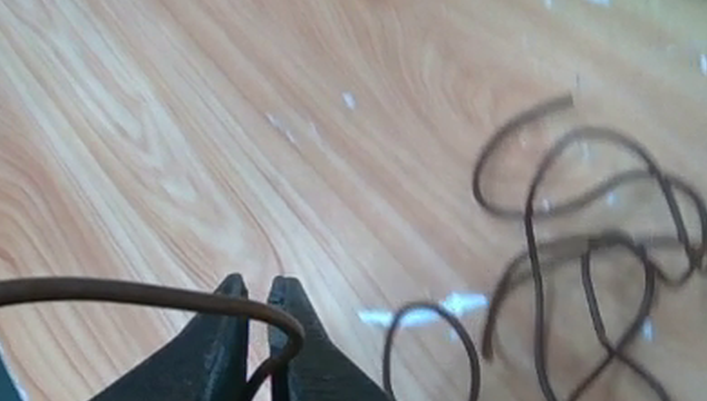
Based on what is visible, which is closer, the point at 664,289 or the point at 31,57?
the point at 664,289

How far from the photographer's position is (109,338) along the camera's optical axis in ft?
0.777

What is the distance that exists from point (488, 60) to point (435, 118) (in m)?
0.024

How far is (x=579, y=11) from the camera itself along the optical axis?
0.233m

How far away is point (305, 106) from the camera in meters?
0.250

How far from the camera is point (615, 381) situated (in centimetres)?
18.8

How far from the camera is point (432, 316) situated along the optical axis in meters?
0.208

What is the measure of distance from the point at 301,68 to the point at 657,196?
11.7cm

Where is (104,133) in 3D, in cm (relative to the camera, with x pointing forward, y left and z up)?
(27.4, 9.0, 2.4)

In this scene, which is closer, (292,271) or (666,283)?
(666,283)

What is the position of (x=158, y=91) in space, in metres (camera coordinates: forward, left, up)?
(0.274, 0.070, 0.039)

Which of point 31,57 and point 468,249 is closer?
point 468,249

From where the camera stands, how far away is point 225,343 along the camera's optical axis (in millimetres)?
114

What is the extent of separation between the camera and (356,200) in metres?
0.230

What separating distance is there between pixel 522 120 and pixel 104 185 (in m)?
0.141

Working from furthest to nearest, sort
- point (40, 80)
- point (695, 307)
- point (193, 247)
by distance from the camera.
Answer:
point (40, 80) → point (193, 247) → point (695, 307)

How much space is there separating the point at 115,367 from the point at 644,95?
0.561ft

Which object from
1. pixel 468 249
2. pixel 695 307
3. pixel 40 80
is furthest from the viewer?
pixel 40 80

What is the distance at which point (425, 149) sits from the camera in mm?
230

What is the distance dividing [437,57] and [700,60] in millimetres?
73

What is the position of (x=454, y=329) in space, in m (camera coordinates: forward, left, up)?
(0.205, -0.026, -0.033)

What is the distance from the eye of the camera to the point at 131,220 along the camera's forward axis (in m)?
0.254

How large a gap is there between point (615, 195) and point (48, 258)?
181 millimetres
